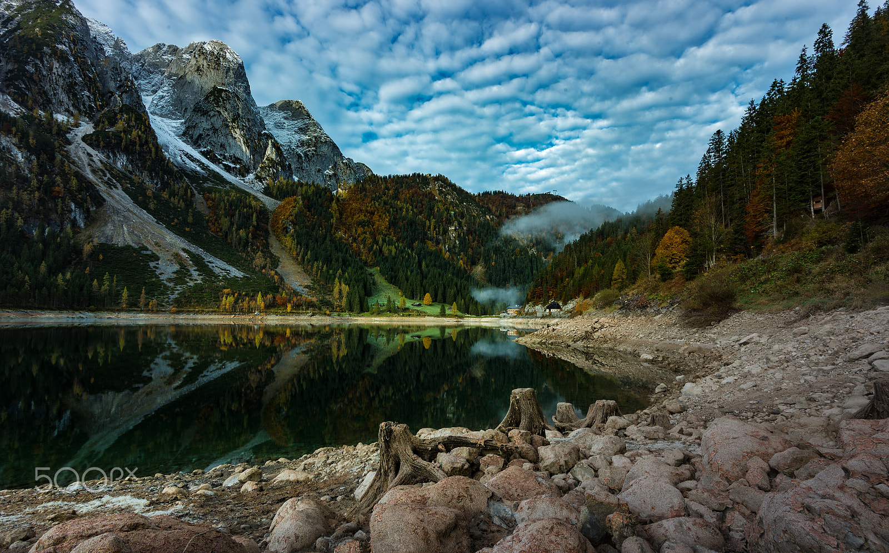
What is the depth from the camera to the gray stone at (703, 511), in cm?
350.2
